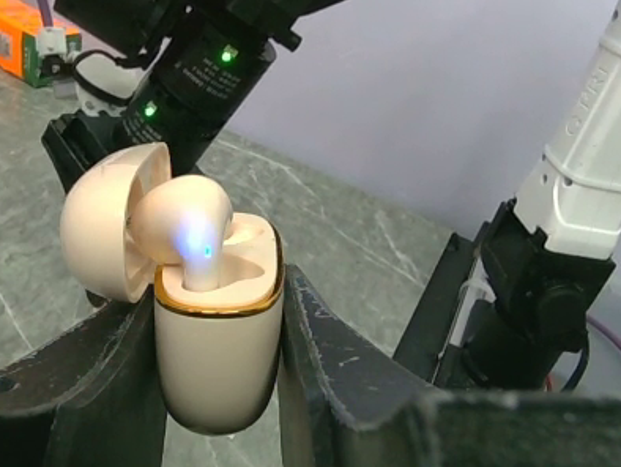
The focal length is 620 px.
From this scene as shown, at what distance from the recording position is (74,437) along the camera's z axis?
6.4 centimetres

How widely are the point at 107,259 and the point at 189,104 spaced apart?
268 millimetres

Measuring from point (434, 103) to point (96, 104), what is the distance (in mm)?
463

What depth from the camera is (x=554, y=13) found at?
0.67 metres

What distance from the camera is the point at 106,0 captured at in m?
0.32

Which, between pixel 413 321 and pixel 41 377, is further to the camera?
pixel 413 321

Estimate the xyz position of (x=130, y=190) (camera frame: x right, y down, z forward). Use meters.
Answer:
(-0.030, -0.007, 0.099)

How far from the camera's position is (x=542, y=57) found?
689 millimetres

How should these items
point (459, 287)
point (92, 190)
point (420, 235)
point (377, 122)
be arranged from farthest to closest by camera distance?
point (377, 122), point (420, 235), point (459, 287), point (92, 190)

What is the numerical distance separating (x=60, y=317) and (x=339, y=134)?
46.9cm

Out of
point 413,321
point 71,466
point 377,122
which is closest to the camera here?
point 71,466

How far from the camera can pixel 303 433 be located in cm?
7.3

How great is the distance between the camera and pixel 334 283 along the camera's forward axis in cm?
59.3

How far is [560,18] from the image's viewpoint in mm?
666

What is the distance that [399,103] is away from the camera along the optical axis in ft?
2.52

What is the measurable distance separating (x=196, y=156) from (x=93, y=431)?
0.32 m

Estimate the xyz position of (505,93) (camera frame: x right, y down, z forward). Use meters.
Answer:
(0.221, -0.160, 0.718)

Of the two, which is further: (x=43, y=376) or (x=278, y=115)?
(x=278, y=115)

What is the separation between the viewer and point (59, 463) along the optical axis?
0.06 meters

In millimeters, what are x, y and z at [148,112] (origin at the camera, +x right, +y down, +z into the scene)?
(-96, -72, 358)

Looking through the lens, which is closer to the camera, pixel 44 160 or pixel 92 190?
pixel 92 190

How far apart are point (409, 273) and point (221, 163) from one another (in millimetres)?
255

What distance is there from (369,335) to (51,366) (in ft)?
1.55
